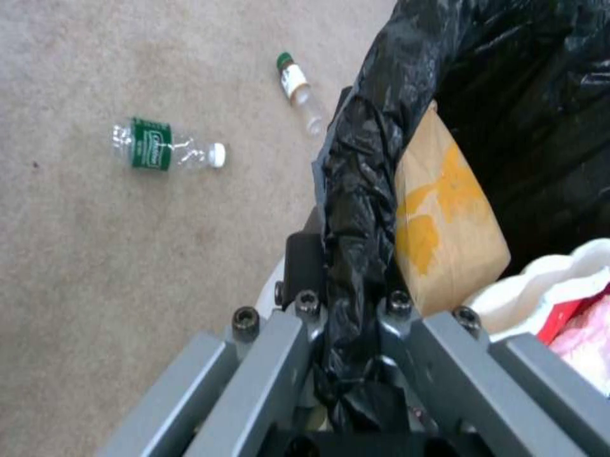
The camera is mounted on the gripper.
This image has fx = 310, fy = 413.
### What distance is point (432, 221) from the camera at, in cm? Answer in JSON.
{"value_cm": 13.1}

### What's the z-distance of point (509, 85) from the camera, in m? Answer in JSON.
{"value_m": 0.168}

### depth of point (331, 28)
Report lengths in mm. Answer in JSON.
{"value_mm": 977}

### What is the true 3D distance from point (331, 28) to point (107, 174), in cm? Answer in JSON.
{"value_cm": 75.2}

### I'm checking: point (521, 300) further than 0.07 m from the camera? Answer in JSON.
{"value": true}

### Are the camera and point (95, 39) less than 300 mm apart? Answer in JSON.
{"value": false}

